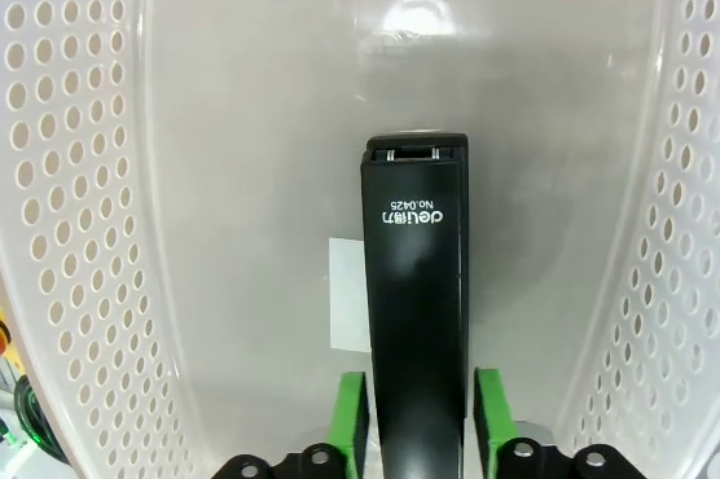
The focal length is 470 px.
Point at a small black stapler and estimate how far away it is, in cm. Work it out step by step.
Pixel: (415, 323)
Opposite edges: (368, 313), (468, 313)
Apparent size = 468 - 368 = 100 px
True size ~ 2.7 cm
Depth = focal length * true size / apparent size = 470 * 2.7 / 100 = 12.7 cm
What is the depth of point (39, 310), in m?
0.117
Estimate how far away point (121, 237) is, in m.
0.156
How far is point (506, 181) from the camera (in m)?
0.157
